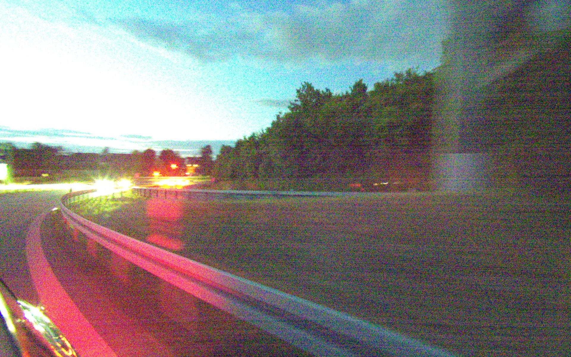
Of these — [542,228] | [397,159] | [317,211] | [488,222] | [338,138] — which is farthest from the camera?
[338,138]

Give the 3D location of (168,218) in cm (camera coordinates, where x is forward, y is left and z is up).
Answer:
(895, 341, -119)

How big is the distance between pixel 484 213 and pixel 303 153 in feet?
99.0

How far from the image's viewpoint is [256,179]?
47.4 m

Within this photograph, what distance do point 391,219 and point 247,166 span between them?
164 ft

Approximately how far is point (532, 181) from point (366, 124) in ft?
101

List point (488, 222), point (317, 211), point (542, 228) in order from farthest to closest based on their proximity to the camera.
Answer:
point (317, 211)
point (488, 222)
point (542, 228)

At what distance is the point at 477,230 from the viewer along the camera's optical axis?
12.8 ft

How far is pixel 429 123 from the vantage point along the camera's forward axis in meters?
29.4

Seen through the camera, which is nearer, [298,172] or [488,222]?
[488,222]

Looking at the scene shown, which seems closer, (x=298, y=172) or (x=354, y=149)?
(x=354, y=149)

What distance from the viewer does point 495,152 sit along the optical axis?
23.4m

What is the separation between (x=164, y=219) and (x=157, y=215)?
0.80 metres

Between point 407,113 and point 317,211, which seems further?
point 407,113

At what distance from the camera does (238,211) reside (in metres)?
7.37

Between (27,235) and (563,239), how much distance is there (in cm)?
1134

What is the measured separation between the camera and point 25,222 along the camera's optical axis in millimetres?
10740

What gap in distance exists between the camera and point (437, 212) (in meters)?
4.55

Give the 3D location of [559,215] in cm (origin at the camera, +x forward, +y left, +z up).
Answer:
(368, -346, -46)

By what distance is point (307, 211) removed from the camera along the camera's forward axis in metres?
6.05

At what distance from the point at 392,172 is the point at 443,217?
22834 mm

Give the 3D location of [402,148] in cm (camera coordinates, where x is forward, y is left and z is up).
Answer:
(2736, -1120, 260)

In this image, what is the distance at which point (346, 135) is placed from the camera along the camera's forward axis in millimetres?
30512
